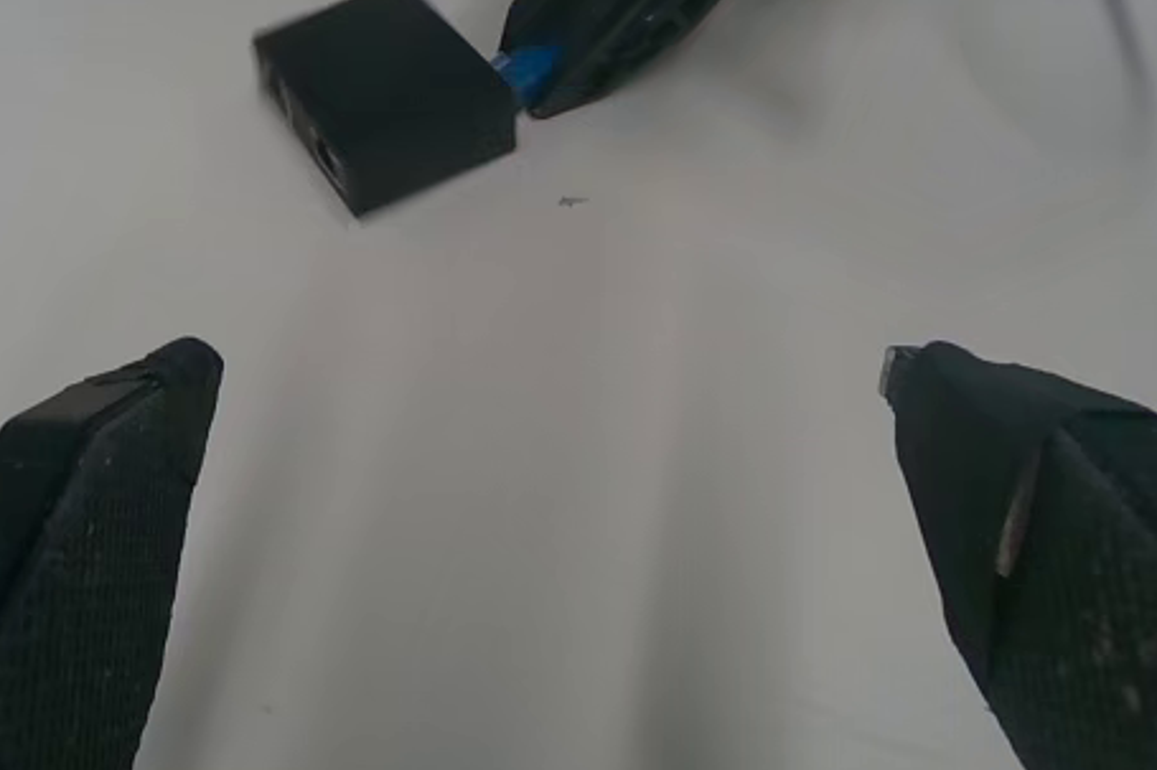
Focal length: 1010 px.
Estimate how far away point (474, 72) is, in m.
0.23
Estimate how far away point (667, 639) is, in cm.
17.0
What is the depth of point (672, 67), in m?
0.25
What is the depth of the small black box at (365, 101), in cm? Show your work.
Actual size ≈ 4.6 cm
Opposite edges: (296, 131), (479, 53)
Size in pixels = √((479 - 296)² + (131 - 53)²) = 199 px
Distance from the camera = focal length · actual size / size in pixels = 1010 · 4.6 / 199 = 23.3 cm
